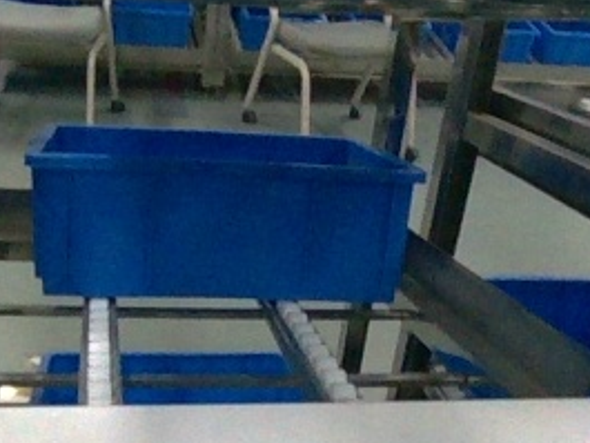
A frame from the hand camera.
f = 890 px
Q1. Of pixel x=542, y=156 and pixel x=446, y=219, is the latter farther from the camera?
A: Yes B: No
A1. A: Yes

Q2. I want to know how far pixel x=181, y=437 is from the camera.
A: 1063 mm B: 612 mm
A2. B: 612 mm

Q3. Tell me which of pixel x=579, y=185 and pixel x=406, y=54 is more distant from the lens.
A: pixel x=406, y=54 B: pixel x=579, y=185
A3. A: pixel x=406, y=54

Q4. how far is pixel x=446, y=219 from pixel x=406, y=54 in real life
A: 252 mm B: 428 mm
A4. A: 252 mm

